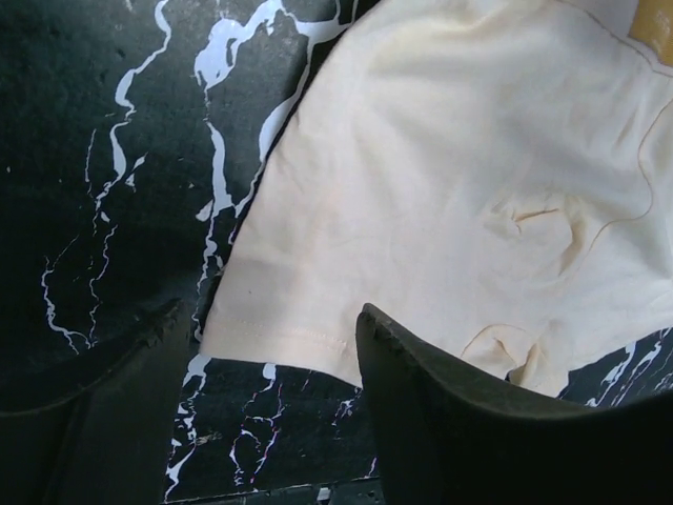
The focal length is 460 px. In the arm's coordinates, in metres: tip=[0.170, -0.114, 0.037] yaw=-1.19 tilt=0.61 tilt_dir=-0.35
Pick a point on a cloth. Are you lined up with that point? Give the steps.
Cloth: pixel (494, 194)
Where the gripper would land if lowered vertically: (242, 278)
Error right in the picture: about 0.124 m
Error up in the picture: about 0.018 m
Picture right, in the arm's axes = (cos(yaw), sin(yaw)) = (cos(-1.19), sin(-1.19)) = (0.372, -0.928)
Picture up, in the arm's axes = (-sin(yaw), cos(yaw)) = (0.928, 0.372)
Move = error right * picture right + error up * picture up = 0.124 * (0.372, -0.928) + 0.018 * (0.928, 0.372) = (0.063, -0.108) m
Target = tip + move = (0.170, -0.114) + (0.063, -0.108) = (0.233, -0.222) m
Length of the move = sqrt(0.063^2 + (-0.108)^2) = 0.125 m
Lined up (within 0.02 m)? 0.125 >= 0.02, so no
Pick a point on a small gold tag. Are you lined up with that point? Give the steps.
Small gold tag: pixel (661, 28)
Where the gripper would land if lowered vertically: (242, 278)
Error right in the picture: about 0.203 m
Error up in the picture: about 0.088 m
Picture right, in the arm's axes = (cos(yaw), sin(yaw)) = (cos(-1.19), sin(-1.19)) = (0.372, -0.928)
Picture up, in the arm's axes = (-sin(yaw), cos(yaw)) = (0.928, 0.372)
Move = error right * picture right + error up * picture up = 0.203 * (0.372, -0.928) + 0.088 * (0.928, 0.372) = (0.157, -0.156) m
Target = tip + move = (0.170, -0.114) + (0.157, -0.156) = (0.327, -0.270) m
Length of the move = sqrt(0.157^2 + (-0.156)^2) = 0.221 m
Lined up (within 0.02 m)? 0.221 >= 0.02, so no
